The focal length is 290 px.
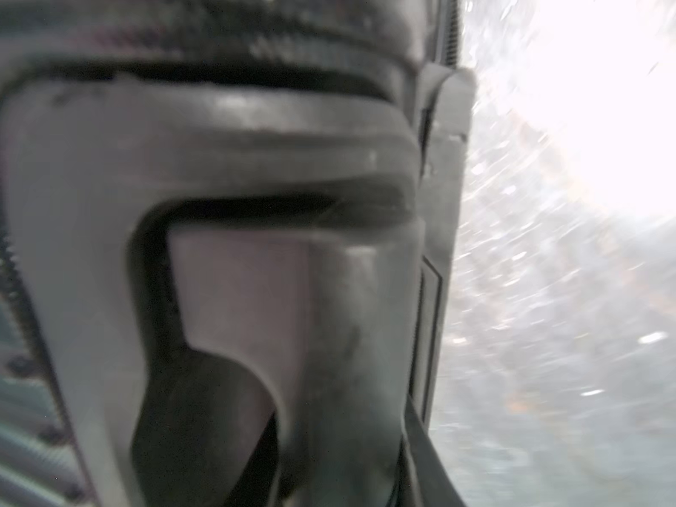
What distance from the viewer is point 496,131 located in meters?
0.201

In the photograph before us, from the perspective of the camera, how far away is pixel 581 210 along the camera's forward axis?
7.88 inches

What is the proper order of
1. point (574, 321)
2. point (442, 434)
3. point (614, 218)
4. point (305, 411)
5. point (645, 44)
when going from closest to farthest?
point (305, 411) < point (645, 44) < point (614, 218) < point (574, 321) < point (442, 434)

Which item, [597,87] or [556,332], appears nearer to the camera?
[597,87]

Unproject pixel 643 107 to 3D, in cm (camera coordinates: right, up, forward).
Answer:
(18.9, 8.5, 17.5)

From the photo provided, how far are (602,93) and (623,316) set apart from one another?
0.149m

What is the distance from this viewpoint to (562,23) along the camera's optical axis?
0.175 m

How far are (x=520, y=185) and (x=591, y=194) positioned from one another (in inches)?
1.74

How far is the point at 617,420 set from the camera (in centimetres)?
23.6

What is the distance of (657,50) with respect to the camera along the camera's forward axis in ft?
0.546

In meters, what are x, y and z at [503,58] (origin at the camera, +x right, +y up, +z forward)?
(0.110, 0.122, 0.188)

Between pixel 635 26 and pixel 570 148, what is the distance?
0.067m

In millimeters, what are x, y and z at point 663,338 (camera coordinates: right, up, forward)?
(238, -58, 209)

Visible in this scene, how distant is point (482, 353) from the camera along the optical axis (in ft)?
0.828

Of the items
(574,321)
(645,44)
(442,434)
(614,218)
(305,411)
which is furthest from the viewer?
(442,434)

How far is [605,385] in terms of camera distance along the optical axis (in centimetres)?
23.0

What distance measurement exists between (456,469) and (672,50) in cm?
35.4

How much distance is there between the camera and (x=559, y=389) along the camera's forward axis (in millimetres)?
242

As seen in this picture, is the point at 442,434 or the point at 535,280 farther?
the point at 442,434

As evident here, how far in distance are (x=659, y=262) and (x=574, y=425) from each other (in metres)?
0.143

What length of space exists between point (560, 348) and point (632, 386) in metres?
0.058

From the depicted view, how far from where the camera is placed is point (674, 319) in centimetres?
20.3

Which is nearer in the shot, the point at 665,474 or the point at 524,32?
the point at 524,32
